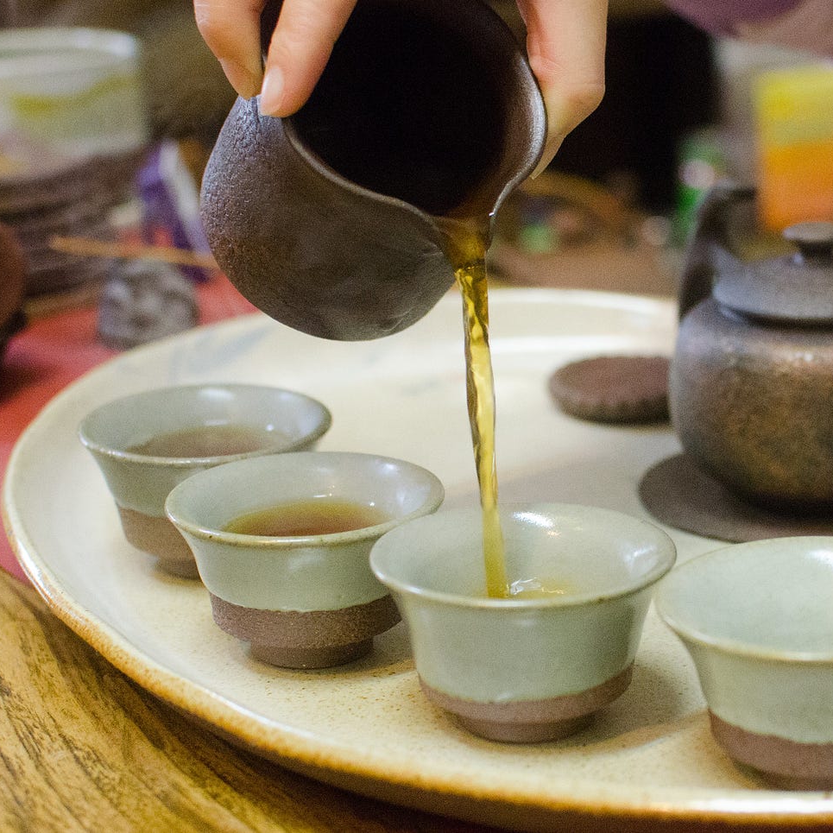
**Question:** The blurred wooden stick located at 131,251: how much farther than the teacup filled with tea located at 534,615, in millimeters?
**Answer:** 338

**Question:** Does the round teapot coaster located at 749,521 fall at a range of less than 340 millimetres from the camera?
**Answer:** No

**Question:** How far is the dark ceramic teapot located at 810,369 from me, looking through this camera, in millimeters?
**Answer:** 508

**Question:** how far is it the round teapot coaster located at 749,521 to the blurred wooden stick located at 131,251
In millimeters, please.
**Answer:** 323

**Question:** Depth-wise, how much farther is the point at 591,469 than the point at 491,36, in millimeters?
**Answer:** 117

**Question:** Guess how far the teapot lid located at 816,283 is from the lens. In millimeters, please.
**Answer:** 521

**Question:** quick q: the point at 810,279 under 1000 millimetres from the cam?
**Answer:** Yes

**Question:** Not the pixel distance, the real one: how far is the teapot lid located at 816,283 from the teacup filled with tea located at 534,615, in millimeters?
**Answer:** 165

